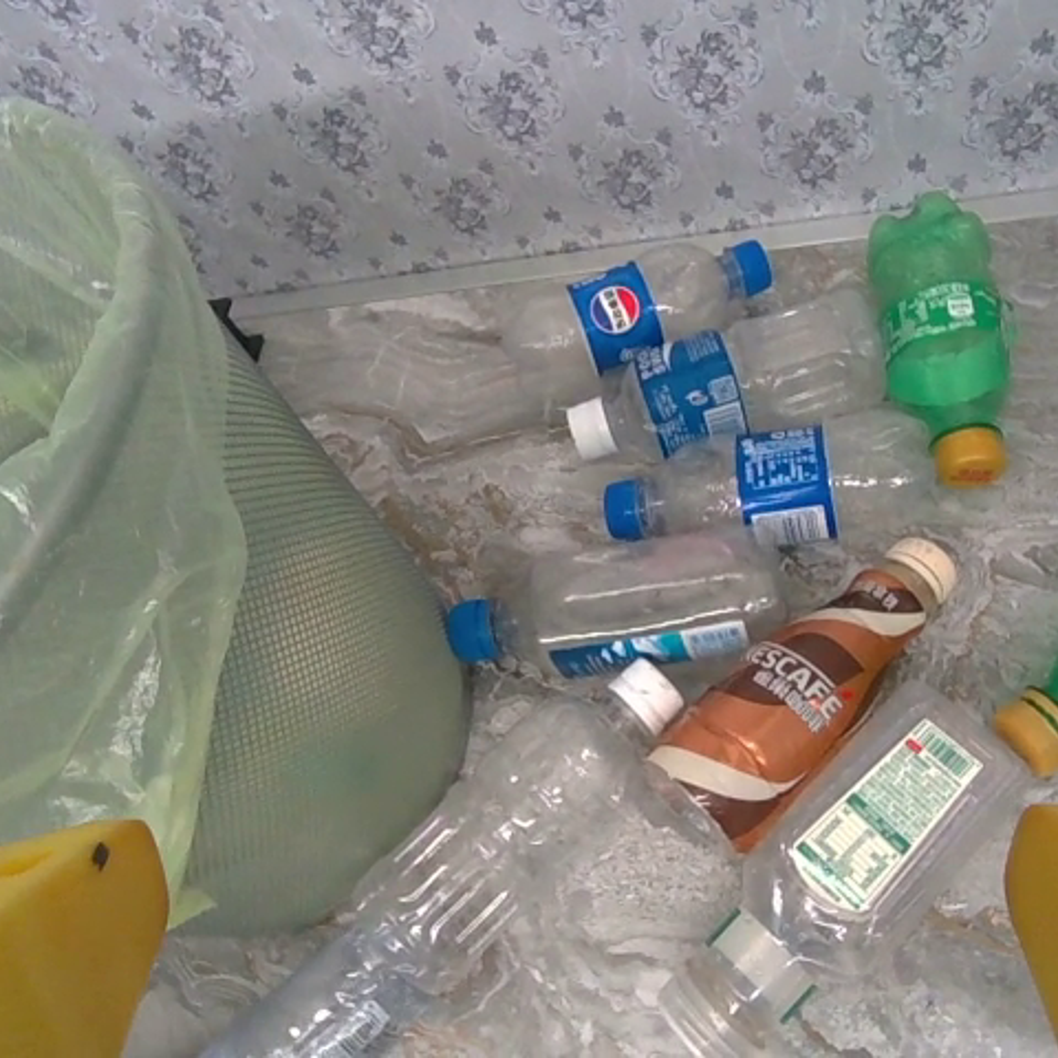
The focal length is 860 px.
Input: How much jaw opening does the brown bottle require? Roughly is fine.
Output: 2 inches
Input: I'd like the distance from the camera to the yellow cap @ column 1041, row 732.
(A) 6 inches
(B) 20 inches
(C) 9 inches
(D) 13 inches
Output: (D)
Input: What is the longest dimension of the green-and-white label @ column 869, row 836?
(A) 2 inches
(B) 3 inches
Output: (B)
